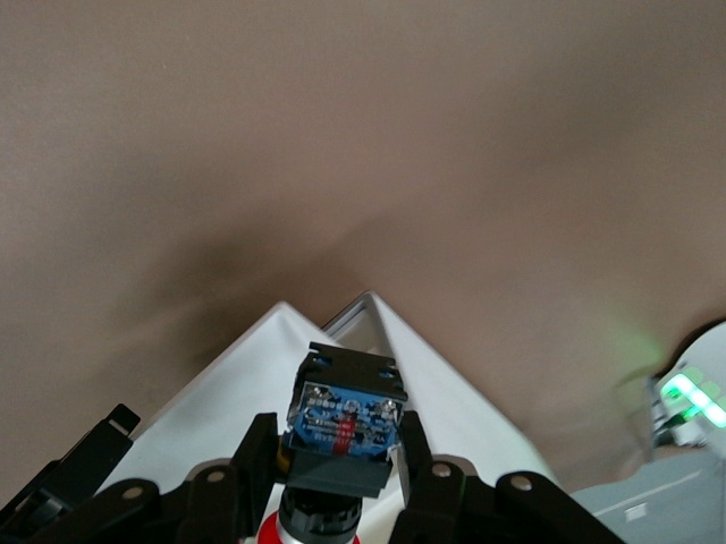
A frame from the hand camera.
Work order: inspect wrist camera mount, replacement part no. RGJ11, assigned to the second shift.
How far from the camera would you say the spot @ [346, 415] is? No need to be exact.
I'd say 14 centimetres.
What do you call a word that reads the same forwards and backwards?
It's called a palindrome, like "level".
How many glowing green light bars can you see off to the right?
Just one
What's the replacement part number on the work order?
RGJ11
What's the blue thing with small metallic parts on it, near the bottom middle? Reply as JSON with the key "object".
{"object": "circuit board"}
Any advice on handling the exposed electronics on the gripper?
Power it down and avoid touching the bare components, since static or a short could damage them.
